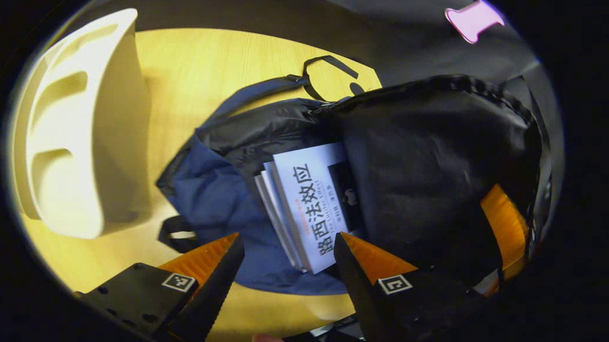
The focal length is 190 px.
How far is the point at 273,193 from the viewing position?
20.2 centimetres

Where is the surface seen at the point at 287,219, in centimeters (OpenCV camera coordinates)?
(-1.9, 6.2, 20.2)

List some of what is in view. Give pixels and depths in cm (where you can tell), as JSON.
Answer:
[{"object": "wooden table", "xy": [199, 66], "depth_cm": 21.6}, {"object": "blue schoolbag", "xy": [210, 198]}, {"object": "white bookshelf", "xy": [87, 125]}]

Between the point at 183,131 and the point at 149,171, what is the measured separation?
78 mm

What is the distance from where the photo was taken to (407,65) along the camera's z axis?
1.482ft

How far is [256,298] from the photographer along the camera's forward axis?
0.20 m

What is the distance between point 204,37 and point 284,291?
0.51 meters

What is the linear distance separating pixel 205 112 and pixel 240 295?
0.975 feet

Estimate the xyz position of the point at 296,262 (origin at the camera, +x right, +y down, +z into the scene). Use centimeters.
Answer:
(-0.8, 13.7, 21.7)

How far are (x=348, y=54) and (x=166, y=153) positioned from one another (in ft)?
1.76

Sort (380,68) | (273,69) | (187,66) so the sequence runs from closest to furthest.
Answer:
(187,66)
(273,69)
(380,68)

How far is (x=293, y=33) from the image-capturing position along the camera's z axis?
0.33m

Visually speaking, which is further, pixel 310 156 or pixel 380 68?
pixel 380 68

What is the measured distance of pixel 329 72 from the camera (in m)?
0.36

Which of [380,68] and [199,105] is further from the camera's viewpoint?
[380,68]

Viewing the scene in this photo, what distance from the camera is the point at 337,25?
0.30 meters

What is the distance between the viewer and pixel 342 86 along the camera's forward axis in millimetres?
372

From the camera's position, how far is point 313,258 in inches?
8.00
